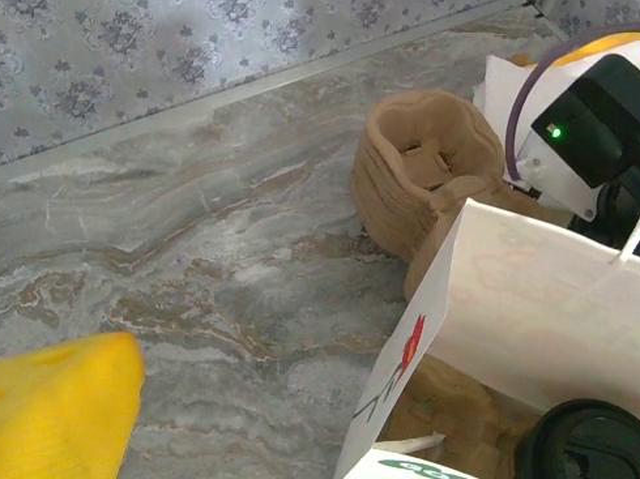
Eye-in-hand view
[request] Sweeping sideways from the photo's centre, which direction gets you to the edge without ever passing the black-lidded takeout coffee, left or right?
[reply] left
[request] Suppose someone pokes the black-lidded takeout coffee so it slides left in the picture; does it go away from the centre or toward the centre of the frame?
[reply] toward the centre
